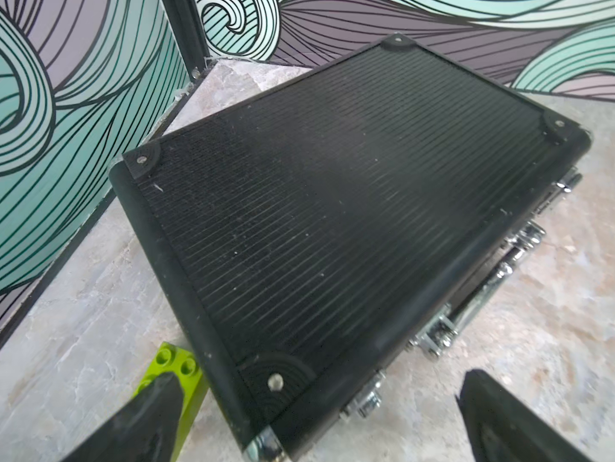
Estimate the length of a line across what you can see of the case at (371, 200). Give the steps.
Real size ≈ 21.8 cm
Edges: (309, 71), (443, 350)
Apparent size = √((443 - 309)² + (350 - 71)²) = 310 px
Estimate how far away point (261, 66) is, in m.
0.388
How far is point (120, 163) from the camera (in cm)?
18.5
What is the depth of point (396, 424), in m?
0.165
